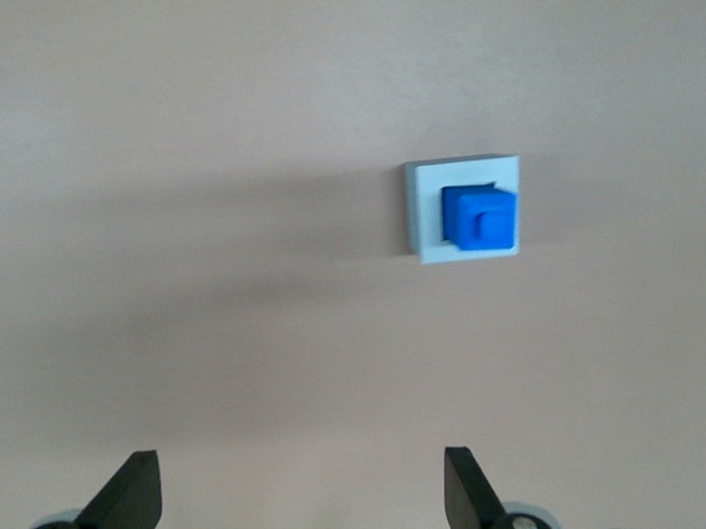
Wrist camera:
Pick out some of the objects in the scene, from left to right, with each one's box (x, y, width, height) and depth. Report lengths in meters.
- light blue square box: [403, 154, 116, 110], 0.429 m
- blue cube: [442, 184, 75, 67], 0.377 m

